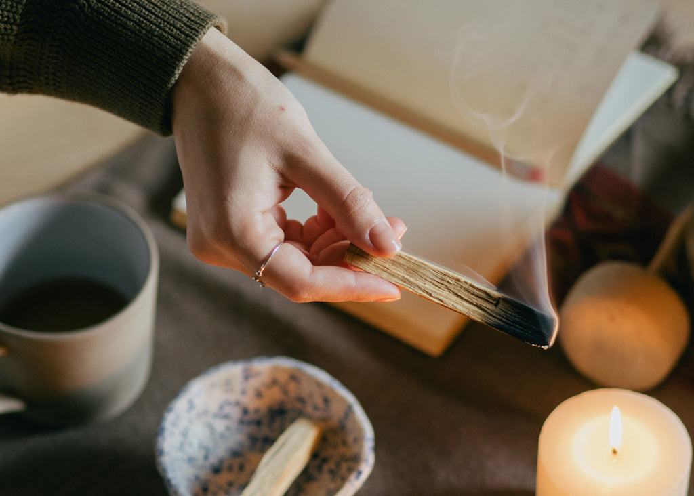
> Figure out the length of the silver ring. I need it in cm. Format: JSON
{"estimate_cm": 1.8}
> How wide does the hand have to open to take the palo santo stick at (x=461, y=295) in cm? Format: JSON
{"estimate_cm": 1.2}
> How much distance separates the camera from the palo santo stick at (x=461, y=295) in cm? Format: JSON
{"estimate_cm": 31.1}
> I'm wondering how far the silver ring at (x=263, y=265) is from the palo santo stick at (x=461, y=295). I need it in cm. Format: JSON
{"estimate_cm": 7.5}
